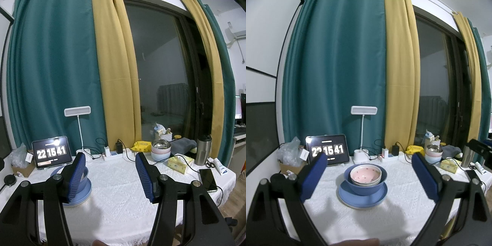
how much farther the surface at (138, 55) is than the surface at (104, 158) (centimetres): 28.5
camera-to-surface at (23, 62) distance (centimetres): 47.3
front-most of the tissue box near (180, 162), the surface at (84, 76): tissue box near (180, 162)
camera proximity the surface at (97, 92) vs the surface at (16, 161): surface at (16, 161)
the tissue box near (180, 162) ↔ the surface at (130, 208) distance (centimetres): 31.5
